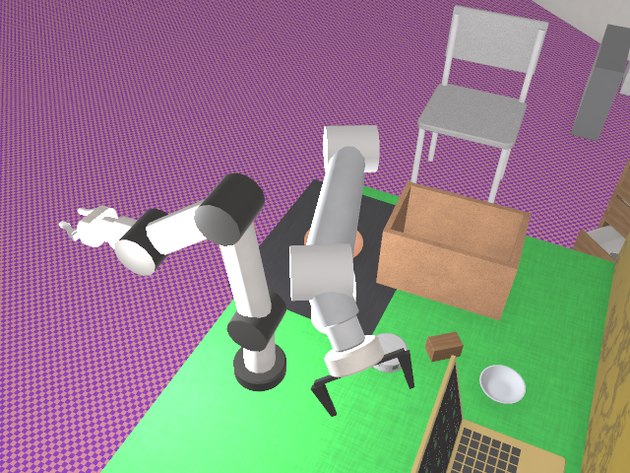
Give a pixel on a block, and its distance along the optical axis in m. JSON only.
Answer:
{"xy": [443, 346], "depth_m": 1.322}

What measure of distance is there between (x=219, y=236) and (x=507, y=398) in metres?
0.697

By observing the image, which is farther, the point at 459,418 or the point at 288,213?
the point at 288,213

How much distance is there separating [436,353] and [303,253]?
0.605 m

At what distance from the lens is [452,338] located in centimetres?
133.8

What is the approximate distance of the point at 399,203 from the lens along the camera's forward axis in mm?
1465

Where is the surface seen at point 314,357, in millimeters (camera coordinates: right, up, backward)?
(-1, -262, -1343)

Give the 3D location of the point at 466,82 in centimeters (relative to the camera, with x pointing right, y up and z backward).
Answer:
(98.4, 100.3, -402.5)

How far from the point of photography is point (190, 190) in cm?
314.2

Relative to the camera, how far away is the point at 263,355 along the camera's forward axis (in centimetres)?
122.9

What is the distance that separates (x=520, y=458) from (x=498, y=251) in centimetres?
53.8

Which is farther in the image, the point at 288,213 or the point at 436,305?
the point at 288,213

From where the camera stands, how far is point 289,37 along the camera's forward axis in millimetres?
4439

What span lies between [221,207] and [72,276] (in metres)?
1.959

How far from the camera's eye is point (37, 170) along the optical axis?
10.604 ft

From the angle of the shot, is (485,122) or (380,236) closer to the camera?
(380,236)

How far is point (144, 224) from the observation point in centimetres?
110.7

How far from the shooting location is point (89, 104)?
3717 millimetres
